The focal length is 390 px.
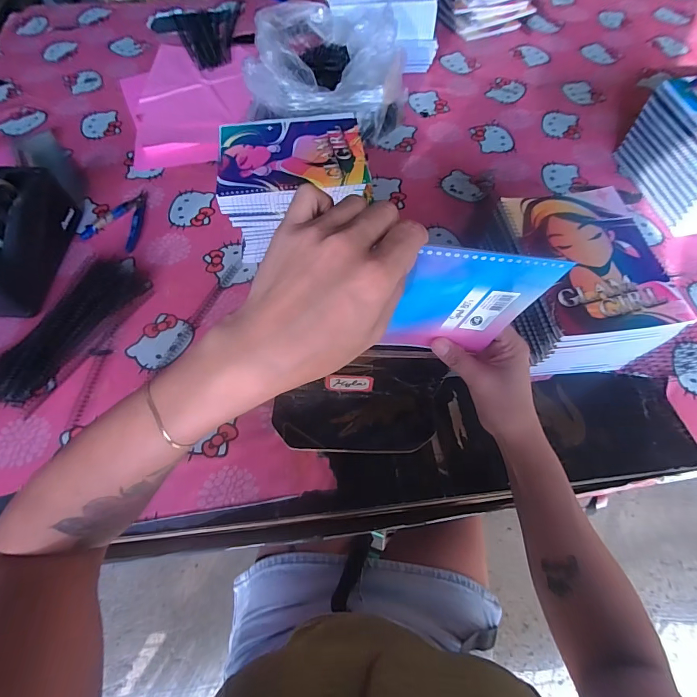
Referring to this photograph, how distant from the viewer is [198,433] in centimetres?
23.3

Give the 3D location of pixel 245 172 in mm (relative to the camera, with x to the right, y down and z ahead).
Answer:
(-139, -239, 526)

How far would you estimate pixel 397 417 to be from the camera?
485 mm

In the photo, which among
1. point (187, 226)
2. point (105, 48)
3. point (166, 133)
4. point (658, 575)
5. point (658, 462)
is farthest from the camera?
point (658, 575)

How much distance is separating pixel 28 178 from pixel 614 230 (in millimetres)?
785

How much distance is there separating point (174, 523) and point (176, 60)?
0.933 metres

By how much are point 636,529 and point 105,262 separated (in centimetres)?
164.4

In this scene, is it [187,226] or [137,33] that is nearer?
[187,226]

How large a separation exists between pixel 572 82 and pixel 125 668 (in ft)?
6.031

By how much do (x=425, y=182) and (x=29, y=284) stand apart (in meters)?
0.626

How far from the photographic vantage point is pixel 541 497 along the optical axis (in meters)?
0.369

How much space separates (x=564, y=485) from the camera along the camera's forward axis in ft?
1.201

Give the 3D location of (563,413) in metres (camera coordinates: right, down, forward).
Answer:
(0.268, 0.082, 0.494)

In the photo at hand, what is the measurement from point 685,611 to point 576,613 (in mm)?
1302

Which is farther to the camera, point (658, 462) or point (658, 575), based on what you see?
point (658, 575)

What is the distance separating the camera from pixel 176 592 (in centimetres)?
118.1

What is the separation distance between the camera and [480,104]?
79.3 cm

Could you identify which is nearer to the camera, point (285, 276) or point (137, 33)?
point (285, 276)

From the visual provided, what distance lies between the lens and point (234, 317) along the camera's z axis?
0.225 meters

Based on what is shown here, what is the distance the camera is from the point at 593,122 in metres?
0.764

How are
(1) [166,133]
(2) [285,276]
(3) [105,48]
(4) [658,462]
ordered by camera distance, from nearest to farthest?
(2) [285,276], (4) [658,462], (1) [166,133], (3) [105,48]

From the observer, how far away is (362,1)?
28.79 inches

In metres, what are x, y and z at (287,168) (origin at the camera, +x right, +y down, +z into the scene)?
(-0.083, -0.244, 0.528)
